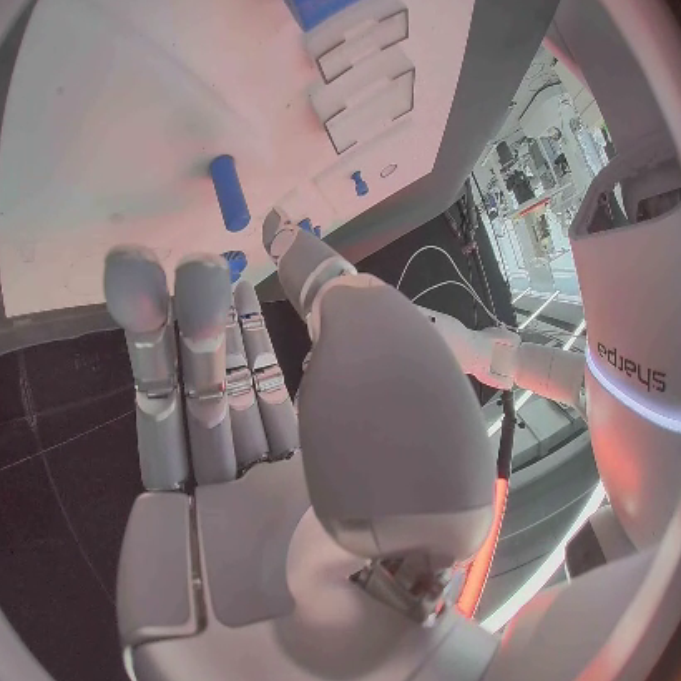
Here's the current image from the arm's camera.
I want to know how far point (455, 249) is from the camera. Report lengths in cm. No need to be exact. 72 cm
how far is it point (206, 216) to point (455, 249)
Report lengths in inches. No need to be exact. 31 in
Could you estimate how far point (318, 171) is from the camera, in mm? 189 mm
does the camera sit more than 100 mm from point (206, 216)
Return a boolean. true
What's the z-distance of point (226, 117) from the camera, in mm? 95 mm
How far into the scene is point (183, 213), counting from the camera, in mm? 144 mm
